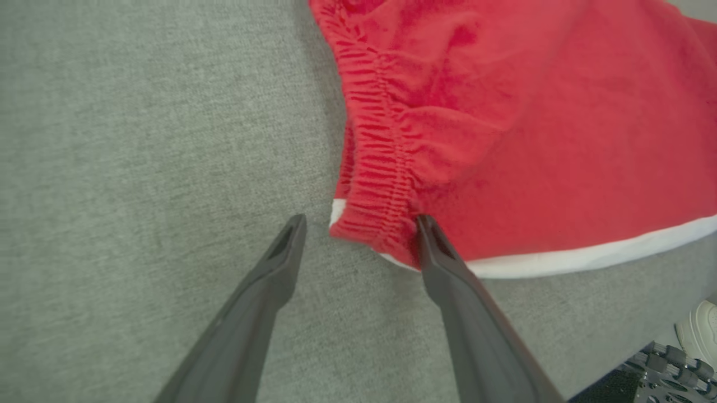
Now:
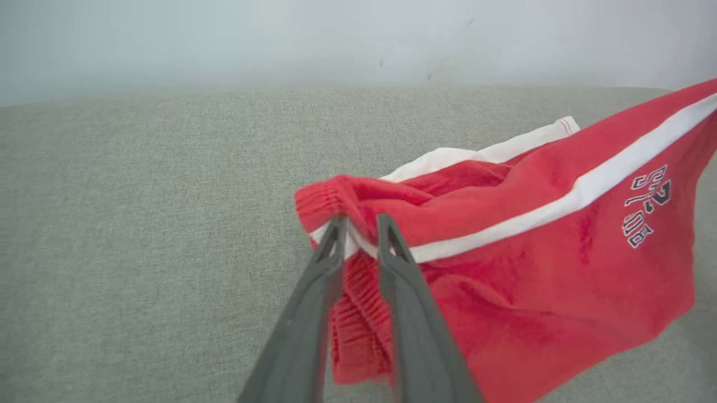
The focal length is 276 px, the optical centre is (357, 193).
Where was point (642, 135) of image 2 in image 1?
out of view
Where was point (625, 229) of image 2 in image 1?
out of view
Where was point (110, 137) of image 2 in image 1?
out of view
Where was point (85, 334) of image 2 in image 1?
out of view
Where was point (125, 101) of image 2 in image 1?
out of view
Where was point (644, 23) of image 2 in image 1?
out of view
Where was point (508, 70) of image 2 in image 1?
out of view
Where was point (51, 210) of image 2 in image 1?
out of view
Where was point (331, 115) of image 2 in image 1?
out of view
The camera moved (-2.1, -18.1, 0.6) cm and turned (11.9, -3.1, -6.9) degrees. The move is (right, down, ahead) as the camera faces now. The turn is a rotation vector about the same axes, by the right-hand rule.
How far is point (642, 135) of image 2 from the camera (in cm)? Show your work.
In image 1: out of view, so can't triangulate
Depth by eye ~ 14.8 cm
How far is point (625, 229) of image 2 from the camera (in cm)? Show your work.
In image 1: out of view, so can't triangulate
Depth by eye ~ 17.8 cm
